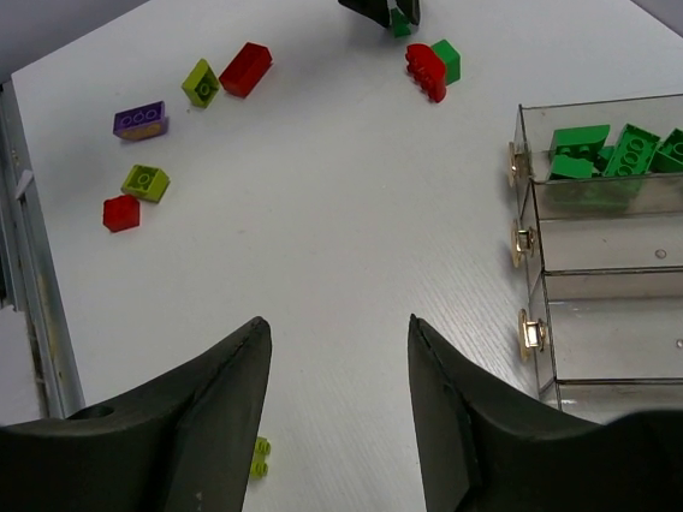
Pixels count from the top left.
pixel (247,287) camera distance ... 18.1 inches
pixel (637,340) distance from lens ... 14.2 inches
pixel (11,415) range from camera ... 17.7 inches
